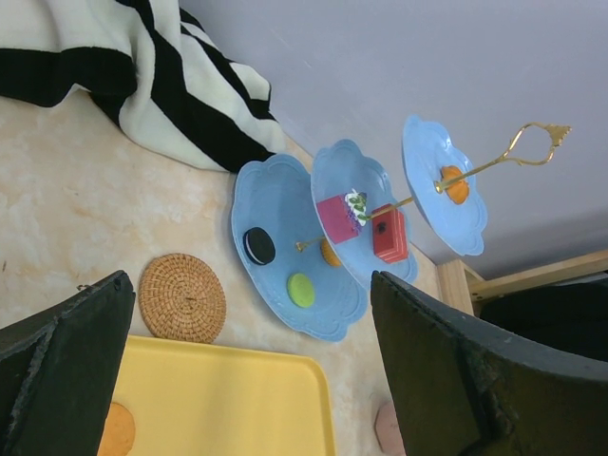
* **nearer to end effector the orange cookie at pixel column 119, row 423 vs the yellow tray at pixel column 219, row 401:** the orange cookie
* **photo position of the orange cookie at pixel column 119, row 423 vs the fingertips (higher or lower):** lower
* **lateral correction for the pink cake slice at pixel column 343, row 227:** right 0.095 m
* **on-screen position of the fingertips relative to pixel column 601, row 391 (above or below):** above
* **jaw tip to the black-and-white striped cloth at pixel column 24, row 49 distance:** 0.300 m
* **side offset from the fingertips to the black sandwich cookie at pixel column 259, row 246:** right 0.010 m
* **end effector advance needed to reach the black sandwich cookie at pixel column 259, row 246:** 0.221 m
